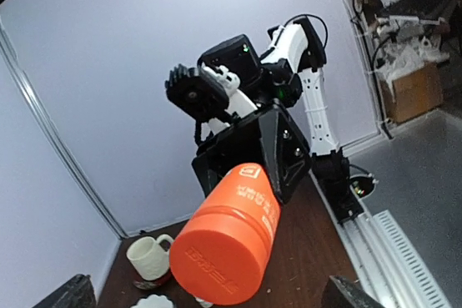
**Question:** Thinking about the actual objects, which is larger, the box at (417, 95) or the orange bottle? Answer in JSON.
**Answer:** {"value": "box"}

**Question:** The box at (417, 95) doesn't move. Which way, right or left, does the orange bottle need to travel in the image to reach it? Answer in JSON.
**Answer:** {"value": "right"}

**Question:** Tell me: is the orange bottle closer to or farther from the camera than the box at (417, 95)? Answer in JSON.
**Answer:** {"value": "closer"}

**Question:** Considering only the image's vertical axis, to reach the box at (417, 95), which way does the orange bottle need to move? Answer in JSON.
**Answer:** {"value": "up"}

